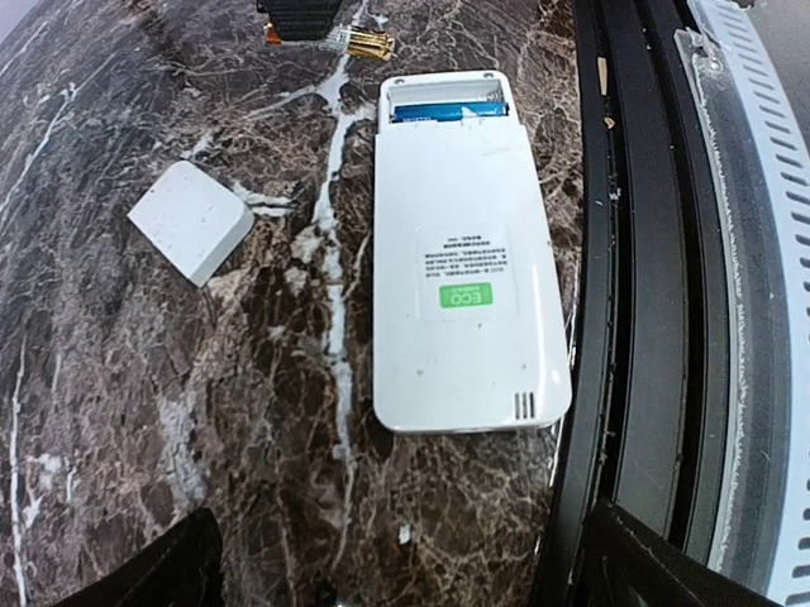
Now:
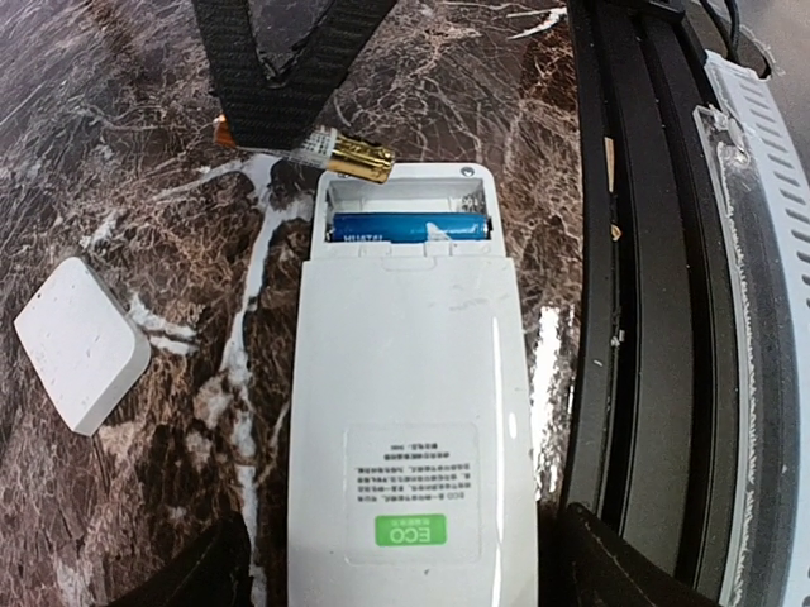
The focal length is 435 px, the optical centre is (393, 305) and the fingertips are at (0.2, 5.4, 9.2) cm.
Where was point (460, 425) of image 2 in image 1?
[496, 224]
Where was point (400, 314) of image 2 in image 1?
[448, 159]
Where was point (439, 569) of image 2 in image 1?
[489, 322]
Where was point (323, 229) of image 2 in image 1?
[387, 116]
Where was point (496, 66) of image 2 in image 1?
[508, 9]
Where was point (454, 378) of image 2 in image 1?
[490, 195]
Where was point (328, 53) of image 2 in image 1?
out of view
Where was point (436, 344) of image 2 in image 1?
[474, 175]
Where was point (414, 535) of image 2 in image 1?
[469, 298]
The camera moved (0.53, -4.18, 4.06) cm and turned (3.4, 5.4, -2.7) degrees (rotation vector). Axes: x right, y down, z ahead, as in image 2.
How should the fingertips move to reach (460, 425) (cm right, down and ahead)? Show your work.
Match in image 1: (496, 224)
Lens distortion: small
Without the rotation = (496, 224) rotated by (-3.4, -5.4, 2.7) degrees = (456, 255)
Shift in y = 255 - 425 = -170 px
Pixels from centre = 255 - 305 = -50 px
Depth = (focal length * move down - pixels from centre * move ahead) / shift = (435 * (-4.18) - (-50) * 4.06) / (-170) = (-1818.3 - (-203)) / (-170) = -1615.3 / (-170) = 9.5 cm
Right of the camera = (x - centre x) * depth / focal length = (460 - 393) * 9.5 / 435 = 1.5 cm
Down from the camera = (y - centre y) * depth / focal length = (425 - 305) * 9.5 / 435 = 2.6 cm
Offset = (right, down, depth) - fingertips = (1.5, 2.6, 9.5) - (0.2, 5.4, 9.2) = (1.3, -2.8, 0.3) cm
Between the fingers? no
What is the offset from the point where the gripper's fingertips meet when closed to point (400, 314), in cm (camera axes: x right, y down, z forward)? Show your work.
Match in image 1: (448, 159)
Lens distortion: small
Without the rotation = (448, 159) rotated by (-3.4, -5.4, 2.7) degrees = (412, 190)
Shift in y = 190 - 314 = -124 px
Pixels from centre = 190 - 305 = -115 px
Depth = (focal length * move down - pixels from centre * move ahead) / shift = (435 * (-4.18) - (-115) * 4.06) / (-124) = (-1818.3 - (-466.9)) / (-124) = -1351.4 / (-124) = 10.9 cm
Right of the camera = (x - centre x) * depth / focal length = (400 - 393) * 10.9 / 435 = 0.2 cm
Down from the camera = (y - centre y) * depth / focal length = (314 - 305) * 10.9 / 435 = 0.2 cm
Offset = (right, down, depth) - fingertips = (0.2, 0.2, 10.9) - (0.2, 5.4, 9.2) = (0.0, -5.2, 1.7) cm
Between the fingers? no
